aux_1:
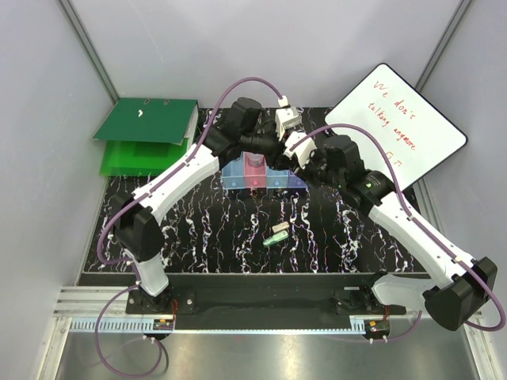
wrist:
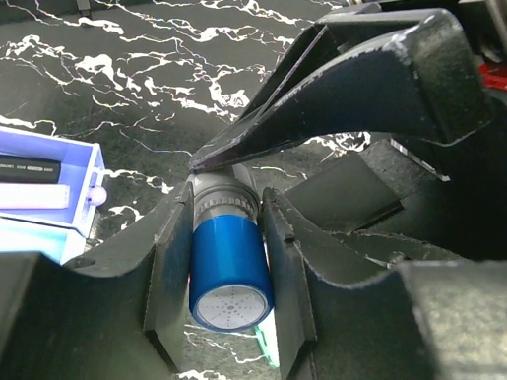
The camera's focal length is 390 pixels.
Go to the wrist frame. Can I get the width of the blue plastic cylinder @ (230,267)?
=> 0.026 metres
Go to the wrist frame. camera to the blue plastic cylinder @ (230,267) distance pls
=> 0.119 metres
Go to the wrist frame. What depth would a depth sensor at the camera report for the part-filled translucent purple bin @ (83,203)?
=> 0.319 metres
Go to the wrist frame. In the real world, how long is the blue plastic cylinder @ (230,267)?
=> 0.038 metres
